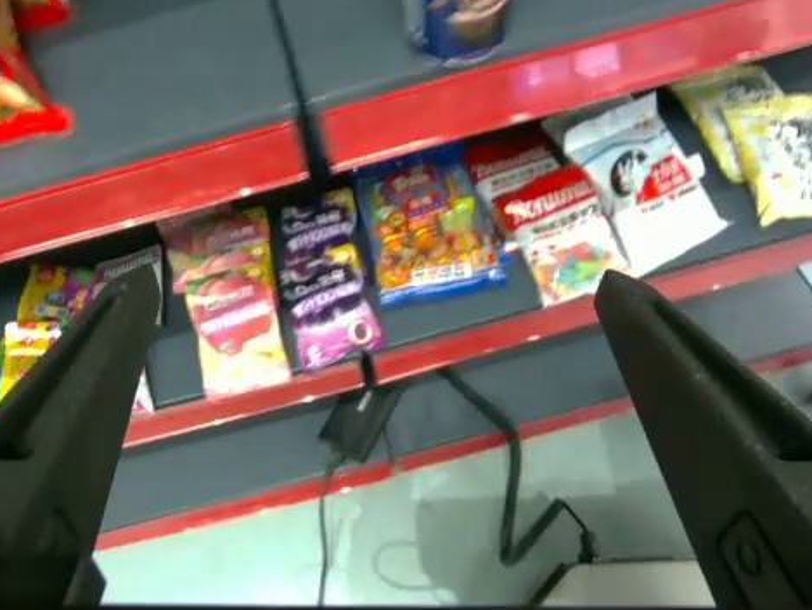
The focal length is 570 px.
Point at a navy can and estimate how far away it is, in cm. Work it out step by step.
Position in the image: (452, 18)
Opposite edges: (407, 27), (504, 27)
Size in pixels = 504 − 407 = 97 px
Actual size ≈ 5.8 cm
Depth = focal length × actual size ÷ size in pixels = 570 × 5.8 ÷ 97 = 34.1 cm
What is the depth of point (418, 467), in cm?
109.2
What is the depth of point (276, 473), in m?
1.054
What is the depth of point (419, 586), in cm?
104.5
